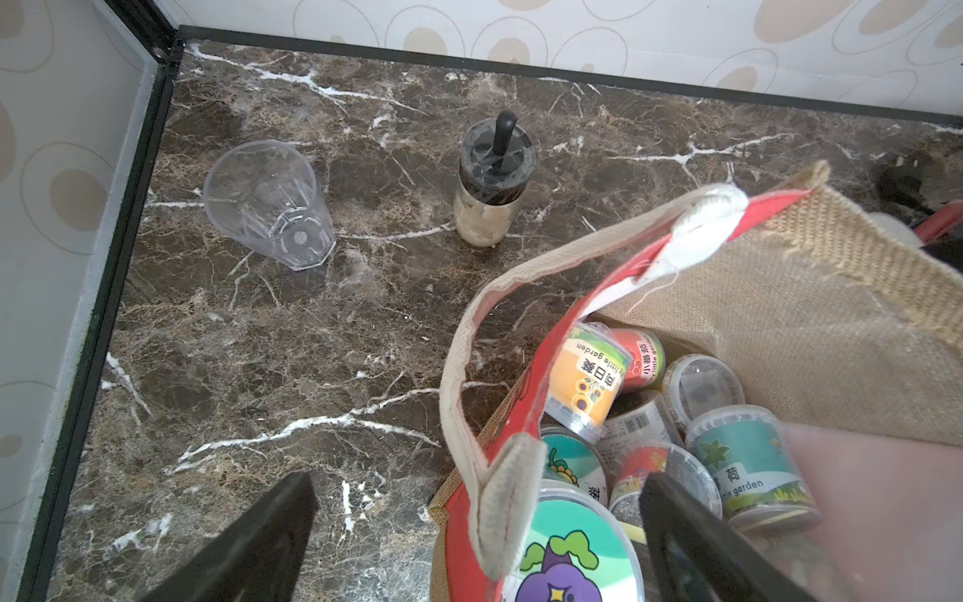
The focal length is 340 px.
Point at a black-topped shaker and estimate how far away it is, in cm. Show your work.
Pixel: (492, 177)
Endpoints: (458, 165), (525, 191)
Span in pixels = √((525 - 458)² + (191 - 165)²) = 72 px
Actual span ≈ 5.8 cm
Distance from the camera = focal length · actual span / span in pixels = 340 · 5.8 / 72 = 27.4 cm
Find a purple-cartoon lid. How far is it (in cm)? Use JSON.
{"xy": [568, 563], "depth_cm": 15.3}
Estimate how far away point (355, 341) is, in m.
0.333
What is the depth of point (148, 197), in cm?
34.2
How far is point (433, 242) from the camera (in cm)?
36.7
